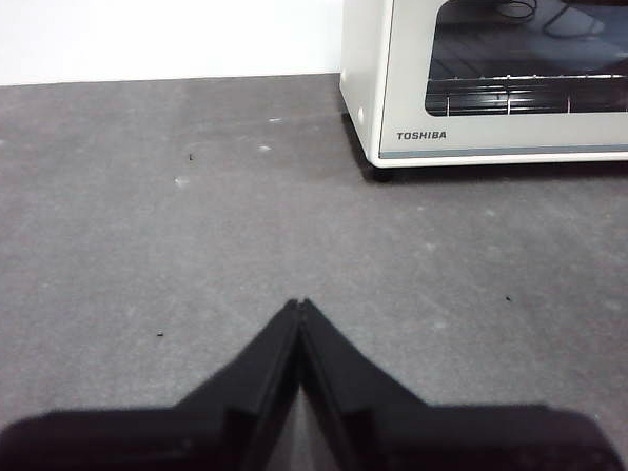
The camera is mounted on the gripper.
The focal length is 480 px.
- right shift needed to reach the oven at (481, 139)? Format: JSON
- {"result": true}
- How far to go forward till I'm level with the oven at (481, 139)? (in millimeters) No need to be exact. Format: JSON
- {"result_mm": 290}
